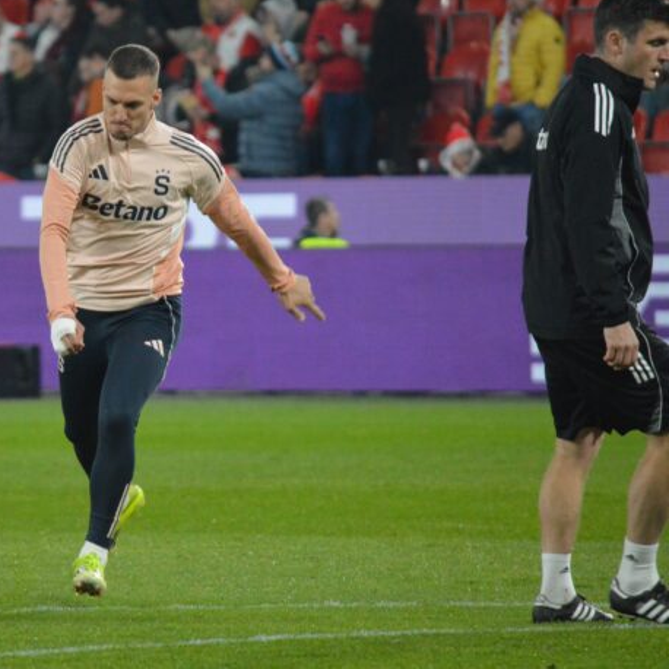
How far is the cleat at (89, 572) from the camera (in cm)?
3645.0
